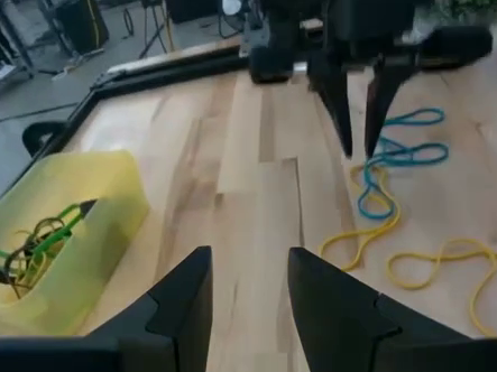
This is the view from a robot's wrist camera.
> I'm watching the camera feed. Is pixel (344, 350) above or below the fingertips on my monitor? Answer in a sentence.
In the camera image, pixel (344, 350) is below the fingertips.
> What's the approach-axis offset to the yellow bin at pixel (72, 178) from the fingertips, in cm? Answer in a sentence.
Moving straight along its axis, the tool tip reaches the level of the yellow bin at pixel (72, 178) after 29.9 centimetres.
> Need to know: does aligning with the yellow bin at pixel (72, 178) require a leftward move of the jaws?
Yes.
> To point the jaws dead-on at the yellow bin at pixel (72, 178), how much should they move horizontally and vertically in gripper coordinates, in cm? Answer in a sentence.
It's 17.8 centimetres left and 6.3 centimetres down in the gripper's frame.
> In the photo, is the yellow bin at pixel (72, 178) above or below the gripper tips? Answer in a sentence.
In the photo, the yellow bin at pixel (72, 178) is above the gripper tips.
